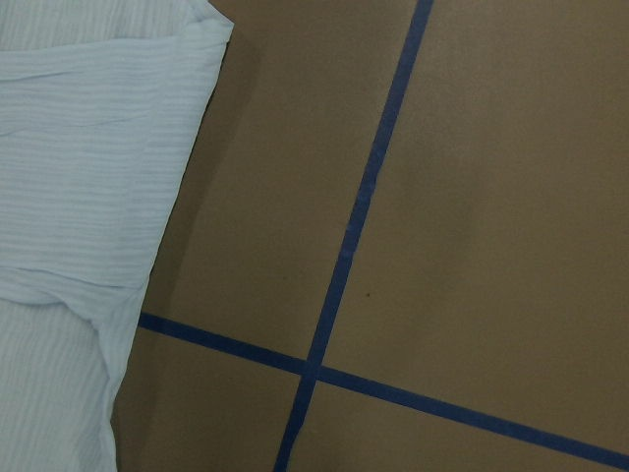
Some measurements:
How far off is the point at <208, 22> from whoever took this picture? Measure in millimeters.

about 281mm

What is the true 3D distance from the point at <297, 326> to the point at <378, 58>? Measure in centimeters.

about 18.1cm

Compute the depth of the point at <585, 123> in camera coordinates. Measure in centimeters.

about 29.5cm

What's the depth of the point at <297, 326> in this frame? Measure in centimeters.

about 29.0cm

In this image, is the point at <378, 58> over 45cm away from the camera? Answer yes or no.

no

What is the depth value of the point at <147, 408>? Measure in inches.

about 11.3in

